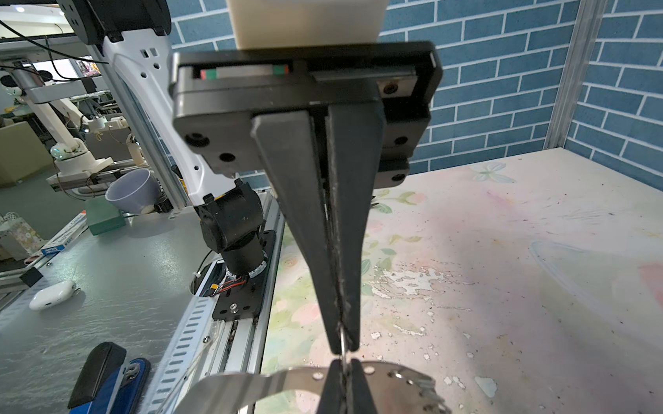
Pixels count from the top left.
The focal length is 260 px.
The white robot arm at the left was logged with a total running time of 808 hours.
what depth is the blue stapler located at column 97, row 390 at Approximately 0.278 m.
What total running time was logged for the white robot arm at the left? The white robot arm's logged running time was 808 hours.
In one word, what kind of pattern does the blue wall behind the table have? Brick
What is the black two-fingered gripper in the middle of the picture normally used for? Gripping and holding objects
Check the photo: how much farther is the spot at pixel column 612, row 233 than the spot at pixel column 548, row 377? Approximately 0.142 m.
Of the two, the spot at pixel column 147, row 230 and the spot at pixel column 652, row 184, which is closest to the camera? The spot at pixel column 652, row 184.
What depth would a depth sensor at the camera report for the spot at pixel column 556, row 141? Approximately 0.678 m.
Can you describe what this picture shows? A black robot gripper with its fingers closed points down over a metal object on a pale floral-patterned surface, with a blue brick-patterned wall behind and other robot equipment to the left.
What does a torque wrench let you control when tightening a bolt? How much torque is applied
